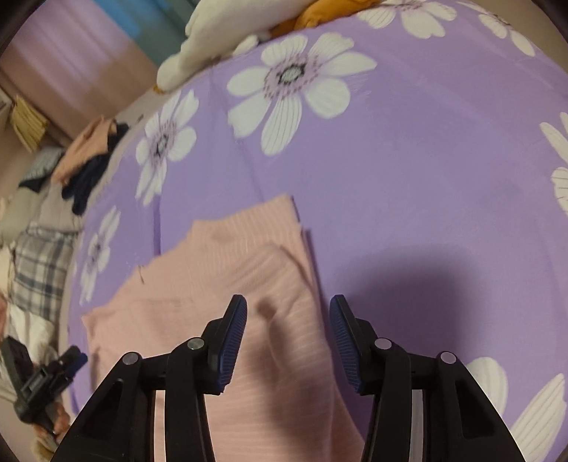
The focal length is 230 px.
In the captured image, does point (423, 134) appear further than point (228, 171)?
No

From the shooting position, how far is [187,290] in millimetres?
208

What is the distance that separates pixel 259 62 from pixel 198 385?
0.432 meters

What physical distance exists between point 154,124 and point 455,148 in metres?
0.547

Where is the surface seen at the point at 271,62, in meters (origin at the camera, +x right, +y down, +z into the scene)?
(-0.022, -0.284, 0.308)

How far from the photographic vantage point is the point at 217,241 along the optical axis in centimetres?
20.8

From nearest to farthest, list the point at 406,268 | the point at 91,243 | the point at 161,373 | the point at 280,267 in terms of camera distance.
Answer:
the point at 161,373
the point at 406,268
the point at 280,267
the point at 91,243

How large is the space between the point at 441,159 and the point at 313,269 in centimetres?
14.1

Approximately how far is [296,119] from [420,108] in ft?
0.458

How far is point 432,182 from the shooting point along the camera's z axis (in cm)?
14.7

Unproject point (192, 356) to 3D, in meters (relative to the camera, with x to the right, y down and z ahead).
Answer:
(-0.033, 0.045, 0.069)

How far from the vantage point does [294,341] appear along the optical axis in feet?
0.438

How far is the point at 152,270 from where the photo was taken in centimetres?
25.5

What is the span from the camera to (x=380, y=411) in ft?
0.144

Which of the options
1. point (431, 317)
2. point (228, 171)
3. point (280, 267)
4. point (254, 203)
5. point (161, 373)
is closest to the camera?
point (161, 373)

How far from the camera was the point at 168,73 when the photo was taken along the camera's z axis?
54.8 centimetres

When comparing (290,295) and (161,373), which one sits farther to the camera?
(290,295)

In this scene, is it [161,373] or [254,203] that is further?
[254,203]

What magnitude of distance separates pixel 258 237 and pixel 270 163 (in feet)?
0.321

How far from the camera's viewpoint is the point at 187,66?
1.677ft

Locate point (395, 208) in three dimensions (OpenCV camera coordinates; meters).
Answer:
(0.082, -0.017, 0.154)

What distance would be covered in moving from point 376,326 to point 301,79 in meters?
0.303

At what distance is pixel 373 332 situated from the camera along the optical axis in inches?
3.25
